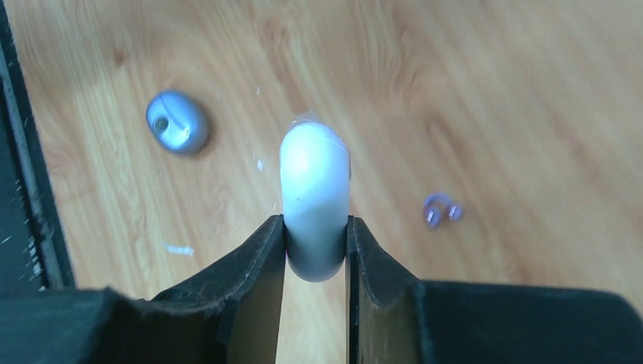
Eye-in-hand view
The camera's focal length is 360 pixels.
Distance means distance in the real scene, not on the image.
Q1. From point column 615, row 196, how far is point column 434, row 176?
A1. 12.7 centimeters.

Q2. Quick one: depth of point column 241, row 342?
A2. 7.7 centimeters.

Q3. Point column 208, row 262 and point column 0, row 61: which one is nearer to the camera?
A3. Point column 208, row 262.

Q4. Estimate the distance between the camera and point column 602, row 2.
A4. 28.0 centimeters.

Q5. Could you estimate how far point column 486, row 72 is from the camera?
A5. 29.2 centimeters.

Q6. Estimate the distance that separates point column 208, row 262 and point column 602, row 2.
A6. 38.6 centimeters.

